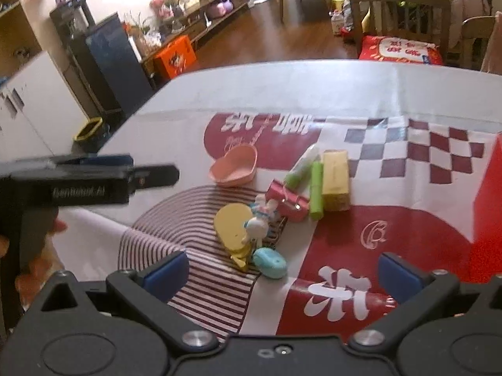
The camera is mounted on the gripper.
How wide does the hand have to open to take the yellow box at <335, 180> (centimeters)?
3.2
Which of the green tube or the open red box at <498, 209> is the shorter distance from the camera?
open red box
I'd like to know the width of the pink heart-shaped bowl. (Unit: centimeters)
6.4
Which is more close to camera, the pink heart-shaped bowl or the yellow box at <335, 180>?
yellow box
